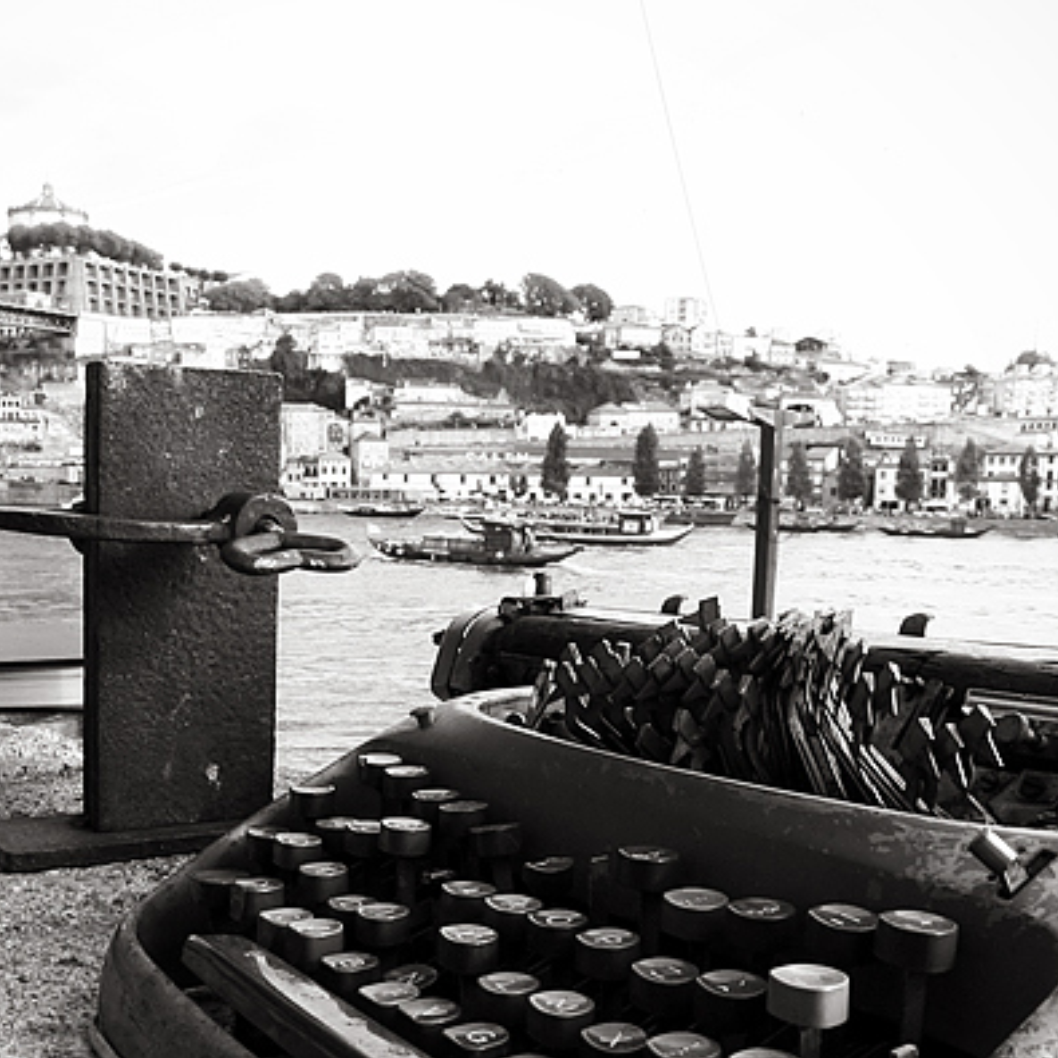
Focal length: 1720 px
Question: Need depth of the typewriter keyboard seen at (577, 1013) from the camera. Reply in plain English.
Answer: The z-distance from the camera to the typewriter keyboard seen at (577, 1013) is 42.4 cm.

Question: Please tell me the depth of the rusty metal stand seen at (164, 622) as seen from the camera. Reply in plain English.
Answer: From where the picture was taken, the rusty metal stand seen at (164, 622) is about 76.6 cm away.

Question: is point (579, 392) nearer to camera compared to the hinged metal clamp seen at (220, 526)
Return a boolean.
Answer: false

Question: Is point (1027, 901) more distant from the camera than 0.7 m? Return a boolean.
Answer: false

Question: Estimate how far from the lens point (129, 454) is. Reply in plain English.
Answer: From the viewpoint of this photo, point (129, 454) is 72.8 cm away.

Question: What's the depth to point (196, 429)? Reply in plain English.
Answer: Measured from the camera, point (196, 429) is 74.1 cm away.

